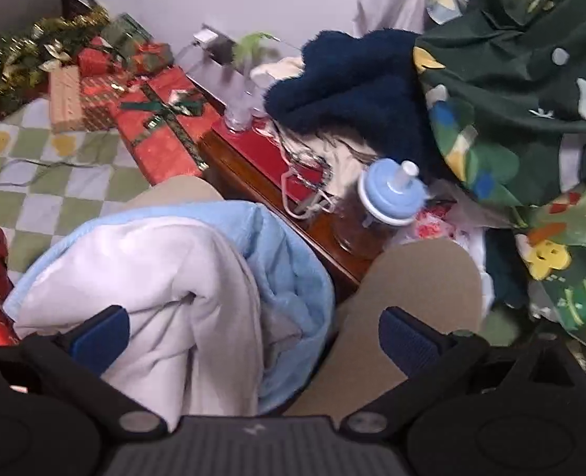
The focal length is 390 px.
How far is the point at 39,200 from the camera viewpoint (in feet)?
3.635

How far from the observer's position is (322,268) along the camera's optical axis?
22.08 inches

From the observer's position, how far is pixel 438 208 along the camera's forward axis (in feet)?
1.975

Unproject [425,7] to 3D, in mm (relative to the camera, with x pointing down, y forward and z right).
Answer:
(-383, 546, 231)

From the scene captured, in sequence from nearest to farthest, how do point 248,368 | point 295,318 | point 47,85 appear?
1. point 248,368
2. point 295,318
3. point 47,85

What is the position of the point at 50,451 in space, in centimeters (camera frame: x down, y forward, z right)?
(3.2, 4.3, -3.5)

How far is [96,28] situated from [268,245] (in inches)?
54.21

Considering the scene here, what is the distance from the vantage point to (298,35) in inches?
31.05

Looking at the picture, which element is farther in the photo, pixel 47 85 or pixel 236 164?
pixel 47 85

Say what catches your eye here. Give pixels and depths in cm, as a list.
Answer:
- blue-and-white fleece garment (185, 284): 29.6 cm

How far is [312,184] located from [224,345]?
387 millimetres

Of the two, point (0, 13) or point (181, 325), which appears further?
point (0, 13)

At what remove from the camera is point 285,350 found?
463 mm

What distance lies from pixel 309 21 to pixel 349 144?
334 mm

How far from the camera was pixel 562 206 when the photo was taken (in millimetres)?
413

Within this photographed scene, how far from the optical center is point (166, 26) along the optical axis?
1024 millimetres

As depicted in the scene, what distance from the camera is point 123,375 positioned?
0.987 ft

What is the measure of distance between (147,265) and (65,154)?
1.185 m
